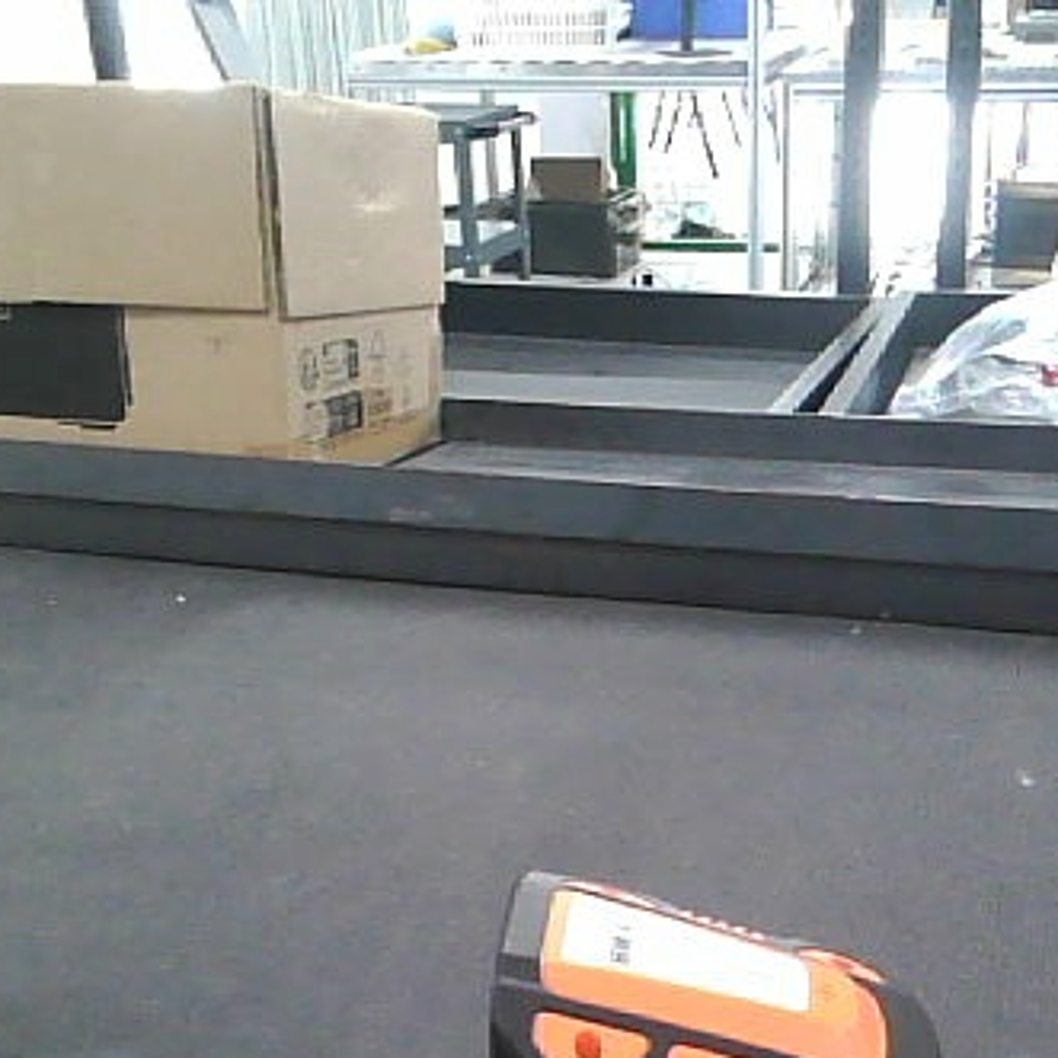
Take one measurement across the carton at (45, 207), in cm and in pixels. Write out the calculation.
True size ≈ 22.8 cm
Edges: (40, 438), (49, 83)
Apparent size = √((49 − 40)² + (438 − 83)²) = 355 px
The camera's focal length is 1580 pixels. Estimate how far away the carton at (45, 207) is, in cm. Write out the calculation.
Depth = focal length × true size / apparent size = 1580 × 22.8 / 355 = 101.5 cm
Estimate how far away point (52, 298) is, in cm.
103.6
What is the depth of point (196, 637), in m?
0.967
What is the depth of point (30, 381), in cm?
106.7
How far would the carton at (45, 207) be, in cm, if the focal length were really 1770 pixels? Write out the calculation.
Depth = focal length × true size / apparent size = 1770 × 22.8 / 355 = 113.7 cm
